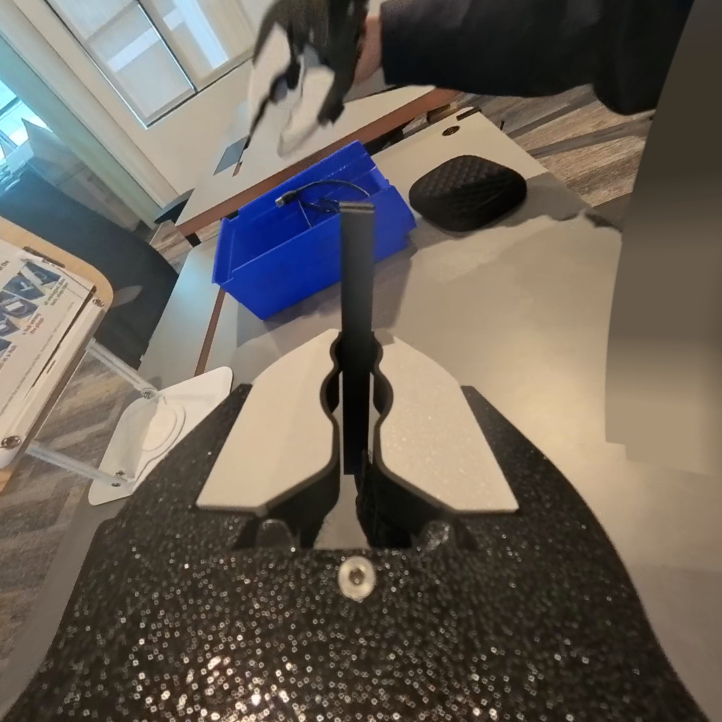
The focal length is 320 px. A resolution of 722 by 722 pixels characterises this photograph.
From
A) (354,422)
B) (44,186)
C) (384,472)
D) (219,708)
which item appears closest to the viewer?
(219,708)

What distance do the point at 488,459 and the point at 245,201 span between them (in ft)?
2.879

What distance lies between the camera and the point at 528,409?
28.7 cm

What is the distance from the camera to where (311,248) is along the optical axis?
441mm

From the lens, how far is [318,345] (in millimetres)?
114

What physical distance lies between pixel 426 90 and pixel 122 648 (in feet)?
2.881

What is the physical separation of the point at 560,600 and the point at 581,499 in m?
0.023

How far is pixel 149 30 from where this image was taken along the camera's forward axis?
2.874 metres

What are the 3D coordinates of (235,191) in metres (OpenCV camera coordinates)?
(-0.312, -0.420, 0.780)

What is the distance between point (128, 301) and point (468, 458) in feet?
3.259

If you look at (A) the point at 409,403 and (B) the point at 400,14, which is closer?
(A) the point at 409,403

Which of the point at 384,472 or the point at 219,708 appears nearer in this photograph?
the point at 219,708

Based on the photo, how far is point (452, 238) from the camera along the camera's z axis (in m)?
0.454

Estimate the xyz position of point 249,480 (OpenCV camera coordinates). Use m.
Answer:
(-0.024, 0.026, 0.068)

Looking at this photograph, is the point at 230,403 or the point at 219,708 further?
the point at 230,403

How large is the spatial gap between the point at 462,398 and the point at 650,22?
0.441m

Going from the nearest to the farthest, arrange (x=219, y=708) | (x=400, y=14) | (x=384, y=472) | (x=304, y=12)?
(x=219, y=708) < (x=384, y=472) < (x=304, y=12) < (x=400, y=14)

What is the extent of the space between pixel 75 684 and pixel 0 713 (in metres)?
0.525

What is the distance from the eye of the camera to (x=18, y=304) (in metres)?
0.339

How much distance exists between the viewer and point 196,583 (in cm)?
4.9

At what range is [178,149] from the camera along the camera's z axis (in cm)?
352.4

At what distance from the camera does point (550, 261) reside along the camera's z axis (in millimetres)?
368

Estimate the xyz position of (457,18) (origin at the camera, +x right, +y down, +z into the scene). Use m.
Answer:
(0.098, -0.350, 0.323)
